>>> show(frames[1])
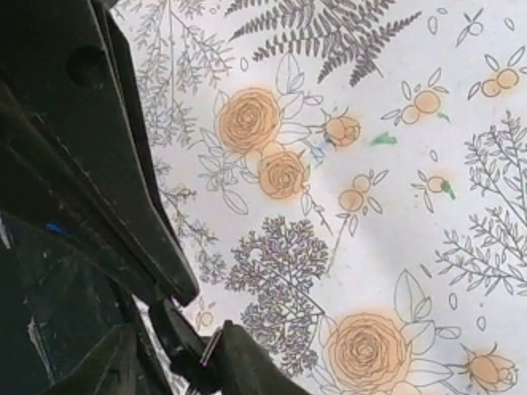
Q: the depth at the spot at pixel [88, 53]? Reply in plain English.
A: Estimated at 11.5 cm.
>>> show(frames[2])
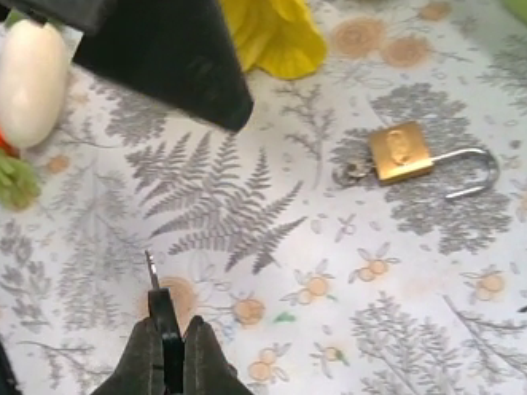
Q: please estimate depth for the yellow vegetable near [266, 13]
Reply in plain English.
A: It's roughly 47.0 cm from the lens.
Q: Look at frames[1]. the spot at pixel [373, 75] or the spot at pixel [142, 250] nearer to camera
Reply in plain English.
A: Pretty sure it's the spot at pixel [142, 250].
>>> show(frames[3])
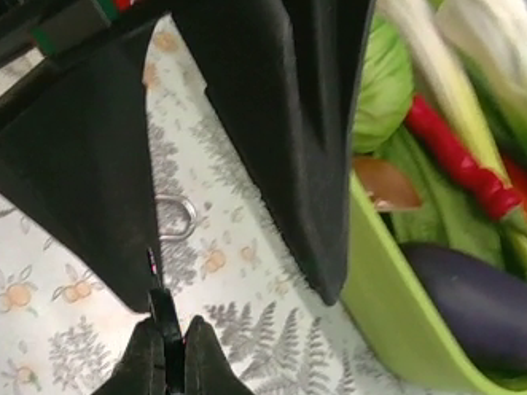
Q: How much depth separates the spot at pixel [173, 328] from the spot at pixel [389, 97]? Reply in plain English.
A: Close to 29.2 cm.
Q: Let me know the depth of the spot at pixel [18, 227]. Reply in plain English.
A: The camera is 33.2 cm from the spot at pixel [18, 227].
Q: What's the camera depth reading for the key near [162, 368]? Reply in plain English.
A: Roughly 10.7 cm from the viewpoint.
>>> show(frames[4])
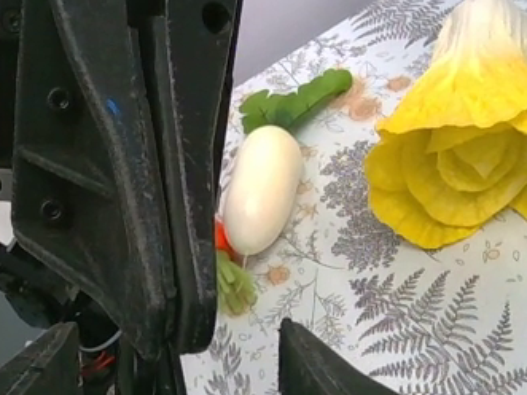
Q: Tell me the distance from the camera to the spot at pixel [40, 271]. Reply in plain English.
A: Roughly 45.0 cm from the viewpoint.
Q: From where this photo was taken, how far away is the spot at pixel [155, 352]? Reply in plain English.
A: 11.0 cm from the camera.
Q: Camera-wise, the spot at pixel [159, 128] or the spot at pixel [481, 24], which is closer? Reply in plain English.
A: The spot at pixel [159, 128] sits closer.
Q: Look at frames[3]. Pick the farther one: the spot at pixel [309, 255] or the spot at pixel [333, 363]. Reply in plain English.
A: The spot at pixel [333, 363] is the more distant one.
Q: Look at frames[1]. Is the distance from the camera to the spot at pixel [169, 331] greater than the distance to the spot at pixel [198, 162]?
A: no
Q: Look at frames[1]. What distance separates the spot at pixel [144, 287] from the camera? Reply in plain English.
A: Approximately 15.6 cm.
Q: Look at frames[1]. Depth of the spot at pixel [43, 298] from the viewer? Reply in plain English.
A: 39.8 cm.
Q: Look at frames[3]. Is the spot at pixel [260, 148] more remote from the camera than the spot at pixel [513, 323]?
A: no
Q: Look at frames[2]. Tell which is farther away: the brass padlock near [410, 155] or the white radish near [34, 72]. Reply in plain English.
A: Farther: the white radish
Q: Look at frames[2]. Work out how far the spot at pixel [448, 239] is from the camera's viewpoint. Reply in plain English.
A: 36.9 cm or so.
